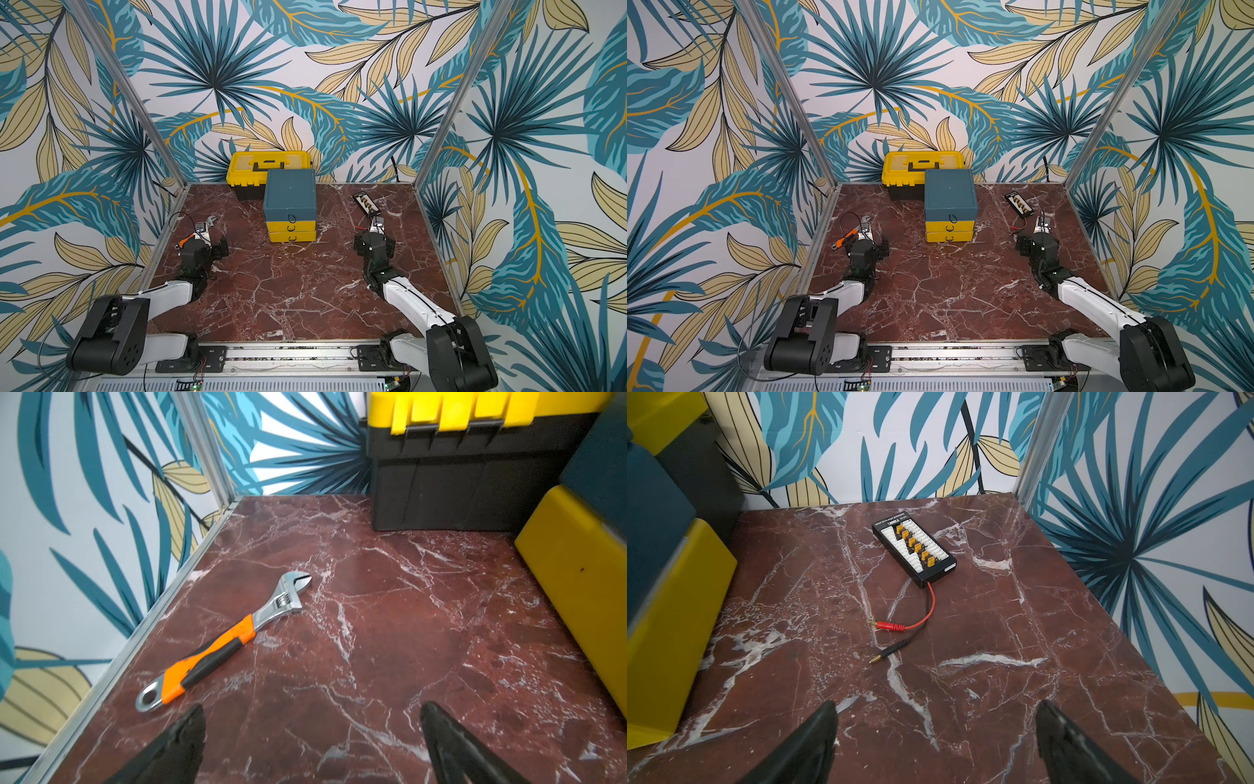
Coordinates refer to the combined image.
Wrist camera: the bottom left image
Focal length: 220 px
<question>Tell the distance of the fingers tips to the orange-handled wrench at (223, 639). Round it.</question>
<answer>roughly 16 cm</answer>
